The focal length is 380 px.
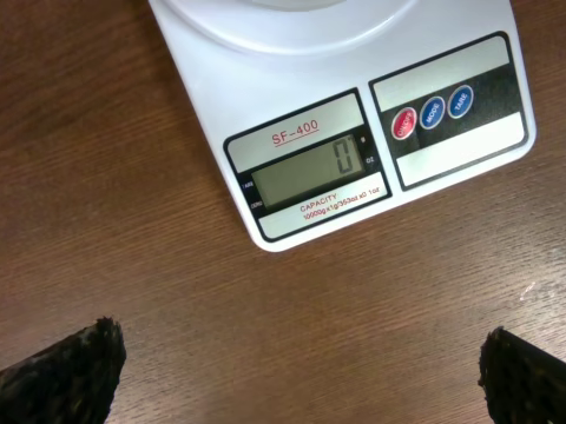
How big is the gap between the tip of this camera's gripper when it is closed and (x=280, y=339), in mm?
130

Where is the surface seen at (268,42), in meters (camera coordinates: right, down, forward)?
(-0.006, -0.072, 0.164)

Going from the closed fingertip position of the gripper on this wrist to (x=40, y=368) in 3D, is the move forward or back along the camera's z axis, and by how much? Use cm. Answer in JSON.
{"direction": "back", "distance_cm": 2.1}

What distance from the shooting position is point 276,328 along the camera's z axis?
8.57 inches

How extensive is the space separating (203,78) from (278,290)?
0.12m

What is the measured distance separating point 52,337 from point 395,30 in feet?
0.80

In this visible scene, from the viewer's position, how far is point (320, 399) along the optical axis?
22.3 centimetres

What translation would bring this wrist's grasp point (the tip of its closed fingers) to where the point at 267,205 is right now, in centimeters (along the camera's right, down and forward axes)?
(-1.3, -3.7, 9.5)

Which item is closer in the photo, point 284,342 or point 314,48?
point 314,48

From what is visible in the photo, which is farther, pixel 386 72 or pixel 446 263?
pixel 446 263

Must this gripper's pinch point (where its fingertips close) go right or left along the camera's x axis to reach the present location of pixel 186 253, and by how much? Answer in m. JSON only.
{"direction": "left", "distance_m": 0.058}

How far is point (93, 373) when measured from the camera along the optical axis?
90mm

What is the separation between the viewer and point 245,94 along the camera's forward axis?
177 mm

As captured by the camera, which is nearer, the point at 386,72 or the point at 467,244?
the point at 386,72

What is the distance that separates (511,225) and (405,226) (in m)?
0.06

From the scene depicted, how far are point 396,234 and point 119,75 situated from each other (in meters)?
0.17

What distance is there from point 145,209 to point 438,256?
16.2 cm

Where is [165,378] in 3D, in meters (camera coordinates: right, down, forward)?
(-0.067, 0.096, 0.225)

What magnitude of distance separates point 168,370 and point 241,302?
0.06m

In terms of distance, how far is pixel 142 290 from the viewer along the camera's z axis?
0.22m

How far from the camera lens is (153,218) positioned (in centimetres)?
21.1

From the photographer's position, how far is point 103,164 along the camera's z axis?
0.683ft

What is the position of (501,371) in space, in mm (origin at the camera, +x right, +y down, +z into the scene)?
(52, 38, 88)

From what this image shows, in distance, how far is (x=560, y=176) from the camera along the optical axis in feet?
0.65

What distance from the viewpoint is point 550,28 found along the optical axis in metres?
0.19
